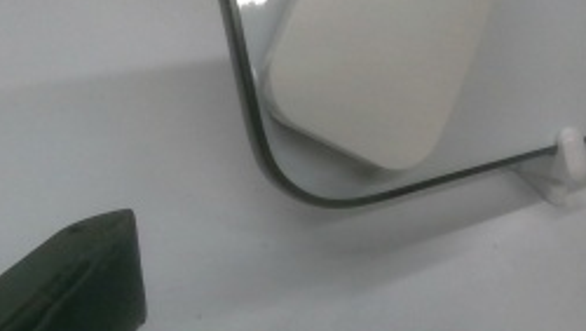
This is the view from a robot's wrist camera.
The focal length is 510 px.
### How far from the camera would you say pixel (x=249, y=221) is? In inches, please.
8 inches.

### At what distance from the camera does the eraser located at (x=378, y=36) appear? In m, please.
0.17 metres.

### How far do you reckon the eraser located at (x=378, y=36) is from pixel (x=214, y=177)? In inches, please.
4 inches.

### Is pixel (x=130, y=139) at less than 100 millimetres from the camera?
Nope.

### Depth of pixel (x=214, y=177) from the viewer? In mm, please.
235 millimetres.

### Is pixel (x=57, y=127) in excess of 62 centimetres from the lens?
Nope.

